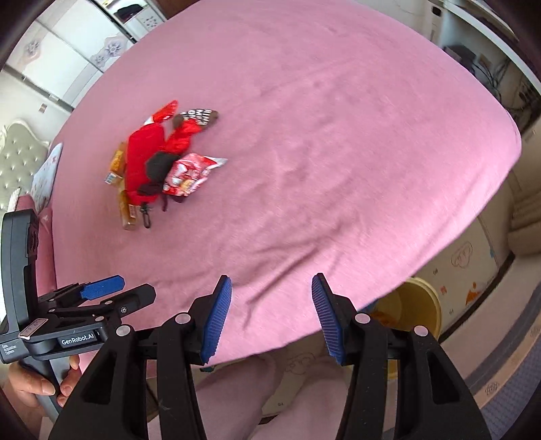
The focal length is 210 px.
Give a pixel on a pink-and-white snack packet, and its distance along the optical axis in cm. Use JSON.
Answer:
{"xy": [189, 173], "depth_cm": 28.7}

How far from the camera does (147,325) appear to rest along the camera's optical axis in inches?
11.71

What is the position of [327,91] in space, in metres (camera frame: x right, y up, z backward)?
(0.098, 0.228, -0.283)

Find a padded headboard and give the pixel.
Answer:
(17, 152)

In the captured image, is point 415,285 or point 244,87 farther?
point 415,285

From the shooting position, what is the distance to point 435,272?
0.583m

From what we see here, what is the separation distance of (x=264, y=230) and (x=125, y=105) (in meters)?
0.679

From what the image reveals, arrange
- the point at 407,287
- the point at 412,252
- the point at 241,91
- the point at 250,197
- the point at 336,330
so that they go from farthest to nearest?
the point at 407,287
the point at 241,91
the point at 250,197
the point at 412,252
the point at 336,330

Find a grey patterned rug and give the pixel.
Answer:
(507, 389)

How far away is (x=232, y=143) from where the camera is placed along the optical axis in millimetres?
317

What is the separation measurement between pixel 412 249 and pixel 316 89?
11.44 inches

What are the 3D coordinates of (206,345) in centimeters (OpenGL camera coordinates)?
(-2.5, -4.6, -7.0)

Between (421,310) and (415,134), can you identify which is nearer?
(415,134)

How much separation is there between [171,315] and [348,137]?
1.242 ft

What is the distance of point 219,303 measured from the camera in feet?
0.312

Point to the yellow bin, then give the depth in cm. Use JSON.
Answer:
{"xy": [416, 308], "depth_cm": 48.6}

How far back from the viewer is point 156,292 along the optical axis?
0.304m

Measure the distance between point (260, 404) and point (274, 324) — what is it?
36.2 centimetres

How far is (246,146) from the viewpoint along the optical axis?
1.008ft

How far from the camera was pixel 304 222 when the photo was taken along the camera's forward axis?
0.257 meters

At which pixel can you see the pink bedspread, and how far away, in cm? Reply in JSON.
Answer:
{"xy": [304, 152], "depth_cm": 27.5}

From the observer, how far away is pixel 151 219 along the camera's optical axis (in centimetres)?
34.2
